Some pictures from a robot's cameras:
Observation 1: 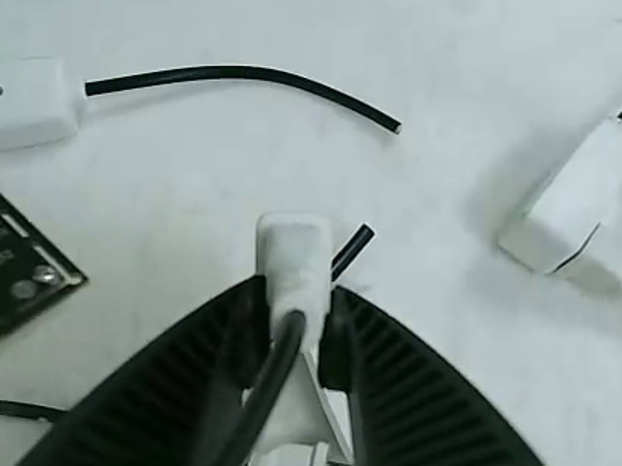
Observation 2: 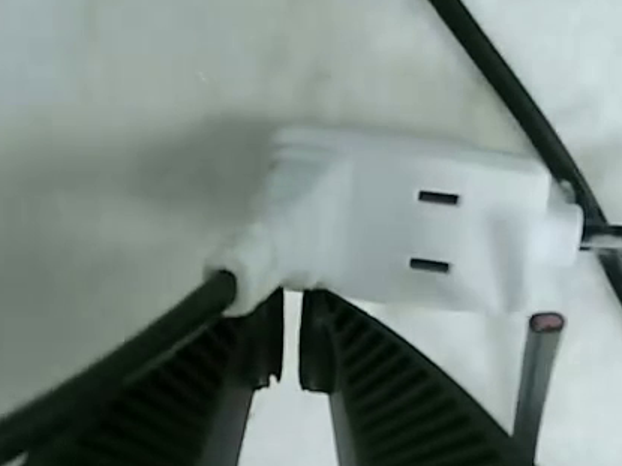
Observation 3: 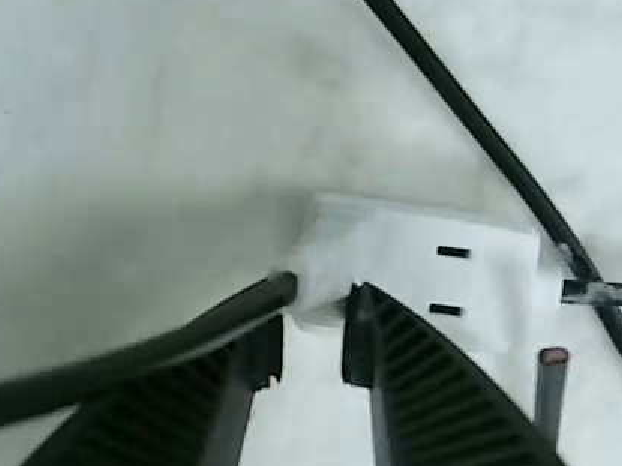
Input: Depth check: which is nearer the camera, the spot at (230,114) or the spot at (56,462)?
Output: the spot at (56,462)
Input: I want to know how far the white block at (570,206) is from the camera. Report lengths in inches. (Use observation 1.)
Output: 8.4 in
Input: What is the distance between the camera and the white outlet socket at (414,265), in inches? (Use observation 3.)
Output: 6.0 in
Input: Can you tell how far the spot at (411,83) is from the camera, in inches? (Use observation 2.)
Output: 5.1 in
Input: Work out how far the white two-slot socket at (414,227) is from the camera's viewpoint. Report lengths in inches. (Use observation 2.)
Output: 5.1 in
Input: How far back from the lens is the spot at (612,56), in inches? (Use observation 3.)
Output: 6.4 in
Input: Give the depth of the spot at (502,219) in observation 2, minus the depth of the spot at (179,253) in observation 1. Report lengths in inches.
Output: -5.3 in
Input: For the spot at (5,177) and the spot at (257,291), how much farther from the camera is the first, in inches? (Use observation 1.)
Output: 5.8 in
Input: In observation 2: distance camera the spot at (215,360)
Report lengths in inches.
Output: 4.3 in
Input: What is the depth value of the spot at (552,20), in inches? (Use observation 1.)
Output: 11.1 in
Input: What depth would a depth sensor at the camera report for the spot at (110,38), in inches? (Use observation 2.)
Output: 5.1 in
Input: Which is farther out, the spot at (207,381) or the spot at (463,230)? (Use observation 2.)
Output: the spot at (463,230)
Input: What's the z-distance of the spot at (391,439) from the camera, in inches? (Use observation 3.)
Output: 3.7 in
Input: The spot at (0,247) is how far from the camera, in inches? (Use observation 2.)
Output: 5.5 in
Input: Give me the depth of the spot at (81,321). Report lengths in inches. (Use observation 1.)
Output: 10.0 in
